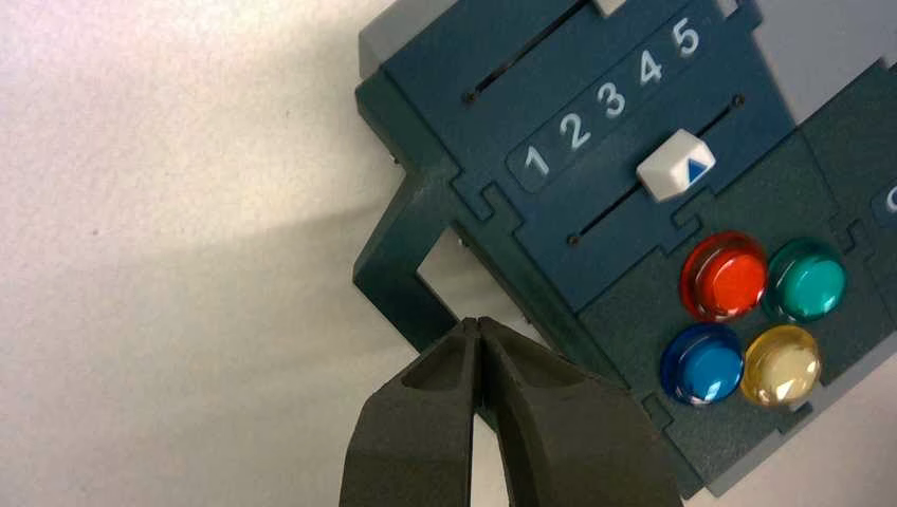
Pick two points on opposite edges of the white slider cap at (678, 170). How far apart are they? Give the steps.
True span: about 1.5 cm
Edges: (658, 147), (691, 184)
Span in pixels = sqrt((691 - 658)^2 + (184 - 147)^2) = 50 px
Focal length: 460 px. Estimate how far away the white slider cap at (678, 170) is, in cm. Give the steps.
Depth = focal length * true span / span in pixels = 460 * 1.5 / 50 = 13.8 cm
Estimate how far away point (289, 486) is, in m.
0.248
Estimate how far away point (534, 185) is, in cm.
14.0
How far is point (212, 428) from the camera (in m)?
0.233
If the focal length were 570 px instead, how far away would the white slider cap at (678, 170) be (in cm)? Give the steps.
Depth = focal length * true span / span in pixels = 570 * 1.5 / 50 = 17.1 cm
